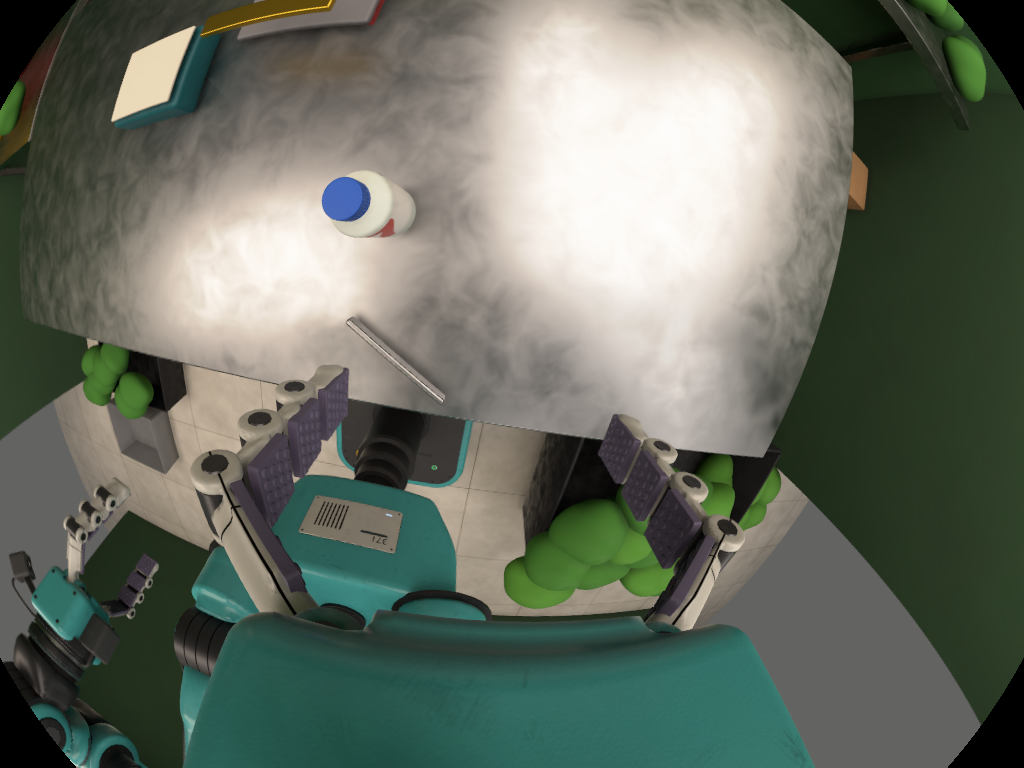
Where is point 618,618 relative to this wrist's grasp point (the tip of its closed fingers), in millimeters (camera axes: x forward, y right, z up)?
(-101, 31, -26)

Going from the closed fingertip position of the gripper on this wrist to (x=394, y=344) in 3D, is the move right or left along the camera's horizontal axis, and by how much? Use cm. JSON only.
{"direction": "left", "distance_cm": 12.5}

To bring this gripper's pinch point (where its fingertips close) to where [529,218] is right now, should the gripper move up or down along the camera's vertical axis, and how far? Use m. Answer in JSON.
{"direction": "up", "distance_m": 0.193}

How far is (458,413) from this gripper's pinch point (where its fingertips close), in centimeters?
29.5

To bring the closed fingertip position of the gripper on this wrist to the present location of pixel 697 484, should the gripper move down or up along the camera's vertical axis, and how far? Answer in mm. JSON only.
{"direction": "down", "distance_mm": 22}

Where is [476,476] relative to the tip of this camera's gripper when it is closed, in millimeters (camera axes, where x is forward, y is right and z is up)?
(1372, -145, -400)

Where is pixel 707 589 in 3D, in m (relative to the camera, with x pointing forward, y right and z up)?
(0.072, 0.052, -0.055)

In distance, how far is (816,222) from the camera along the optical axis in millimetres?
366

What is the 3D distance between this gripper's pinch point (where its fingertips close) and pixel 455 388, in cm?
28.1

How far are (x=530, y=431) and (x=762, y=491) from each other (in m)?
1.30

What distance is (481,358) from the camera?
0.41 metres

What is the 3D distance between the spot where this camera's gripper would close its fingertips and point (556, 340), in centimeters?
27.8

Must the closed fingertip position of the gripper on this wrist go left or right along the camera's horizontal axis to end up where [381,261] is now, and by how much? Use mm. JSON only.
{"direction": "left", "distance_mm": 132}

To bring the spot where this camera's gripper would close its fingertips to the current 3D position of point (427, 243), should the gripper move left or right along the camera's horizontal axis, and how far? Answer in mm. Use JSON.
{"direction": "left", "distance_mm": 79}

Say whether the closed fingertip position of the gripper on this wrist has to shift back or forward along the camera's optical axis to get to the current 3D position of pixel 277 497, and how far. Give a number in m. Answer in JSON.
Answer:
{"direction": "back", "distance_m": 0.069}

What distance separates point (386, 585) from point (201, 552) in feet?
8.27

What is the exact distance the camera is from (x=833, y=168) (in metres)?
0.33

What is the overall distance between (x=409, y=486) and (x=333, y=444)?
1.299 ft

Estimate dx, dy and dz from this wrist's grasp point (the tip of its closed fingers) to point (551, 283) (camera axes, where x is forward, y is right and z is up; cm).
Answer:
(23.5, 5.8, 12.7)

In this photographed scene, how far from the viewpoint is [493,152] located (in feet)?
1.05
